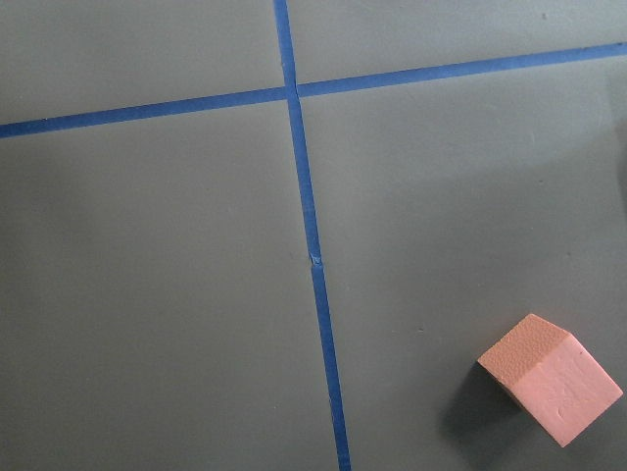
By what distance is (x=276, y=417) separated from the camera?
370 mm

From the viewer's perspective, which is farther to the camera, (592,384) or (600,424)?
(600,424)

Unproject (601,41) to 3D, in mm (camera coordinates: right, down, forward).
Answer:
(228, -156, 360)

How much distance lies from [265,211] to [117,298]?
0.134m

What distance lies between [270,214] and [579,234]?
0.823ft

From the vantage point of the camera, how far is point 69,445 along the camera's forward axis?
36.2 cm

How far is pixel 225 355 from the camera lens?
364 mm

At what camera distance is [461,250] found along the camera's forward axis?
0.367 metres

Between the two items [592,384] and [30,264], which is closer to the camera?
[592,384]

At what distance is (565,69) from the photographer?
36.0 centimetres

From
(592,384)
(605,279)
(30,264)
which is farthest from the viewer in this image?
(605,279)

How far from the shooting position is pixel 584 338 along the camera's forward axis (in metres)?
0.378

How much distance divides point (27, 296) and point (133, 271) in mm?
84

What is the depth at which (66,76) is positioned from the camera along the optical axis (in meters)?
0.342

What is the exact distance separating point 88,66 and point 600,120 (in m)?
0.401

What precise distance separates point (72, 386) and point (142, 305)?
0.279 ft

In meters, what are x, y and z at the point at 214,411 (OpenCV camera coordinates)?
(-0.080, 0.139, 0.367)

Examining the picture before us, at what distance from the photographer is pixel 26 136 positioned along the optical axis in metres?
0.344

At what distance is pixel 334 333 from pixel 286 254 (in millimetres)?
74

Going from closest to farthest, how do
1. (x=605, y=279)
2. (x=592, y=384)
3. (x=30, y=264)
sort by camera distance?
(x=592, y=384) < (x=30, y=264) < (x=605, y=279)

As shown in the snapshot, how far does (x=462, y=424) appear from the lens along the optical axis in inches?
14.89

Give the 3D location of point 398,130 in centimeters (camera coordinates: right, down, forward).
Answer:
(6.6, -8.5, 35.8)

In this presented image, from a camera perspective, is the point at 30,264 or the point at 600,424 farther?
the point at 600,424
